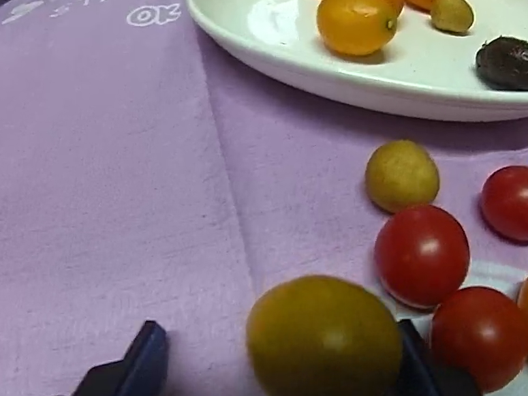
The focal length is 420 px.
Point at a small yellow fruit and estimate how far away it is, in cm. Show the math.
Pixel: (402, 175)
Edges: (364, 186), (436, 165)
Size in the image = sqrt((436 - 364)**2 + (186 - 165)**2) = 75 px
Physical size ~ 2.6 cm
Depth = focal length * physical size / size in the image = 420 * 2.6 / 75 = 14.6 cm
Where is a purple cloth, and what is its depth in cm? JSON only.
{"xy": [37, 196], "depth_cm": 16.0}
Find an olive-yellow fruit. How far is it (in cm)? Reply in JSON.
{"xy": [324, 347], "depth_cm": 9.0}
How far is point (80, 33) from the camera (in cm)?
25.0
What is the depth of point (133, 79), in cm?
20.8
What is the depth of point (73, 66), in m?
0.224
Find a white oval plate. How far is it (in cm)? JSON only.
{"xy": [249, 9], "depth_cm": 24.3}
